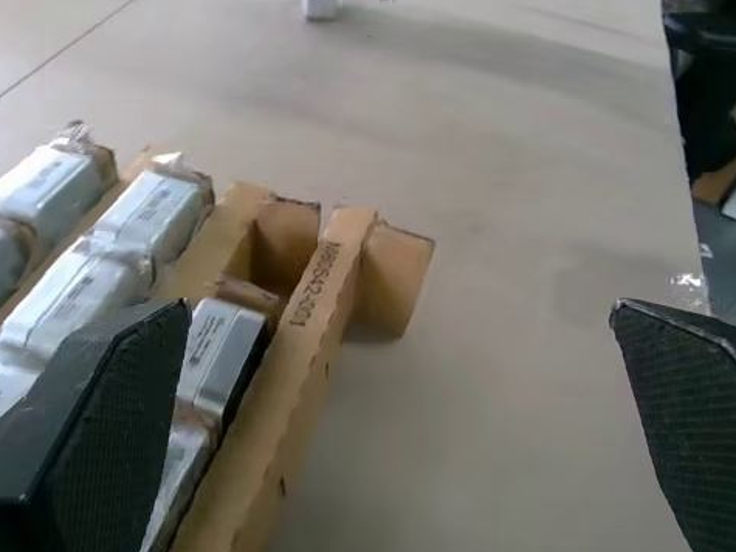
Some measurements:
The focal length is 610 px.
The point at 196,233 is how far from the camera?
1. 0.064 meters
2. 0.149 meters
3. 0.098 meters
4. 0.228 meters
4
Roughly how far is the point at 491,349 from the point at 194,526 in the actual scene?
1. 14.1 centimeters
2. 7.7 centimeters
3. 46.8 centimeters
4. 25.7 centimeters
1
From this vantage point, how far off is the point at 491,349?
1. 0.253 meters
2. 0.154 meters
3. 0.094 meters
1
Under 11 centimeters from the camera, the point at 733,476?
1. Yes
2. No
1
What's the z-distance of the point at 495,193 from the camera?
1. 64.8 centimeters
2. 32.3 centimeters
2
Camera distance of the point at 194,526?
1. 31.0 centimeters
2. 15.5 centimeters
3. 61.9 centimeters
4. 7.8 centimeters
2
